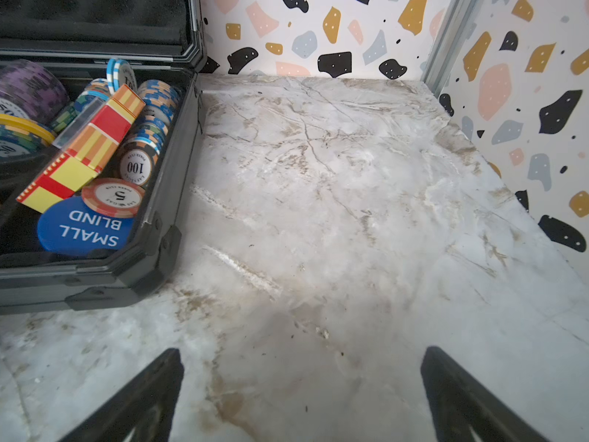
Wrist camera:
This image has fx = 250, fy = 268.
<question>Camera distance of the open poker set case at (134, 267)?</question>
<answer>I'd estimate 0.135 m.</answer>
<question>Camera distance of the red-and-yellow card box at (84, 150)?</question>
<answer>I'd estimate 0.161 m.</answer>
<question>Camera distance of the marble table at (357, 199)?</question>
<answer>I'd estimate 0.227 m.</answer>
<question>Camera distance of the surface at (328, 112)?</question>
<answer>I'd estimate 0.312 m.</answer>
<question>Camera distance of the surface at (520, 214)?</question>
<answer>I'd estimate 0.226 m.</answer>
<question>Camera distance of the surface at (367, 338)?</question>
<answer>I'd estimate 0.157 m.</answer>
